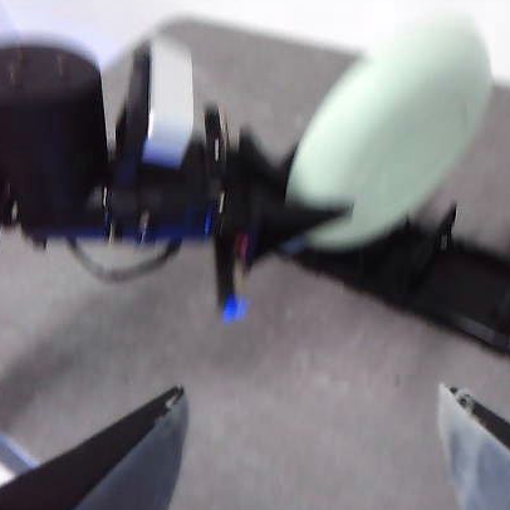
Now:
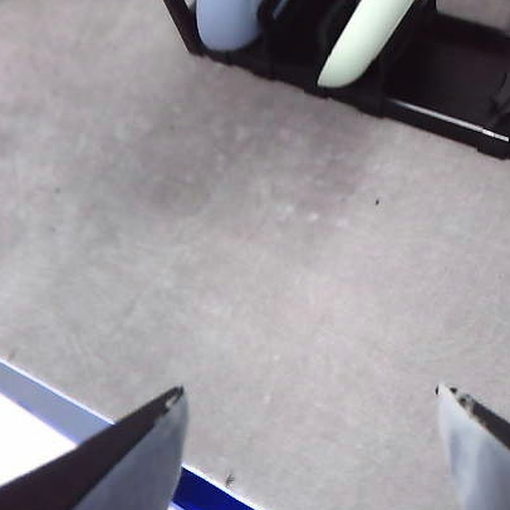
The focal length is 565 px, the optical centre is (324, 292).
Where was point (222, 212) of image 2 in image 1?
[269, 377]
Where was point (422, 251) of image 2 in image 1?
[433, 427]
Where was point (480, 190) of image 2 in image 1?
[483, 379]
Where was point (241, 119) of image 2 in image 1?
[291, 302]
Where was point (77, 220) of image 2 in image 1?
[148, 372]
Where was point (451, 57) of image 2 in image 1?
[462, 271]
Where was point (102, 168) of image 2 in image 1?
[174, 331]
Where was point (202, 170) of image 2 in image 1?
[256, 340]
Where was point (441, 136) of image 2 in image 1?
[452, 332]
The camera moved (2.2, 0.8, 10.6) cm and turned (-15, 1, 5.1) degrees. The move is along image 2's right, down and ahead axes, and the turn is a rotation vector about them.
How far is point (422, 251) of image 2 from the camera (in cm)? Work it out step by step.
In image 1: (433, 427)
Lens distortion: small
Without the rotation = (433, 427) rotated by (15, -1, -5.1) degrees = (425, 267)
Parallax in y = 267 - 251 = 16 px
Pixels from centre = 267 - 292 = -25 px
Depth = (focal length * move down - pixels from centre * move ahead) / parallax = (565 * 0.8 - (-25) * 10.6) / 16 = (452 - (-265)) / 16 = 717 / 16 = 44.8 cm
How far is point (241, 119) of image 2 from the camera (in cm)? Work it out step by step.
In image 1: (291, 302)
Lens distortion: small
Without the rotation = (291, 302) rotated by (15, -1, -5.1) degrees = (274, 155)
Parallax in y = 155 - 119 = 36 px
Pixels from centre = 155 - 292 = -137 px
Depth = (focal length * move down - pixels from centre * move ahead) / parallax = (565 * 0.8 - (-137) * 10.6) / 36 = (452 - (-1452.2)) / 36 = 1904.2 / 36 = 52.9 cm
